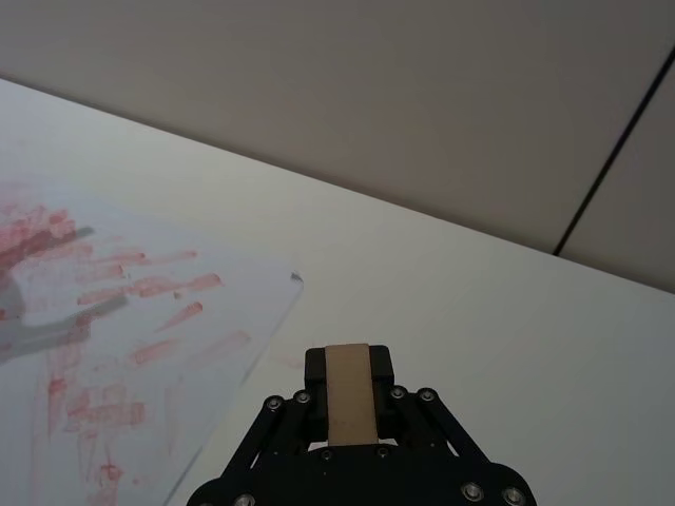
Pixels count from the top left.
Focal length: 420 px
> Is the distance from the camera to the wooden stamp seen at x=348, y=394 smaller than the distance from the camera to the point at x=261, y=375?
yep
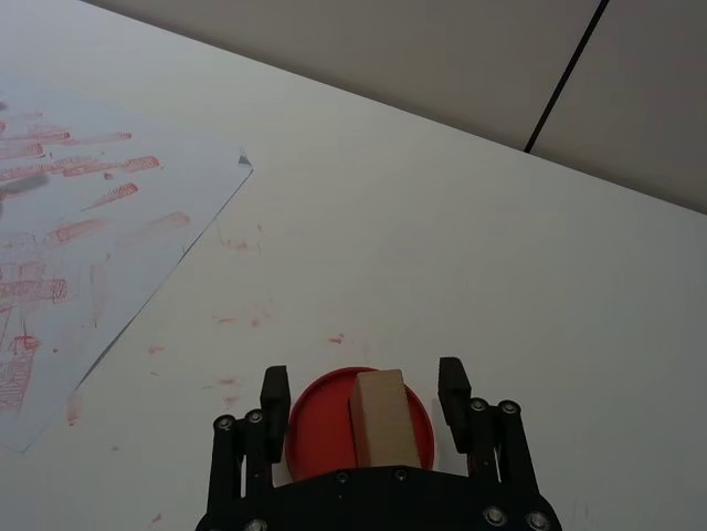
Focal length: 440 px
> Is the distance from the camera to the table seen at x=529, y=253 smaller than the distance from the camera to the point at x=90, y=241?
nope
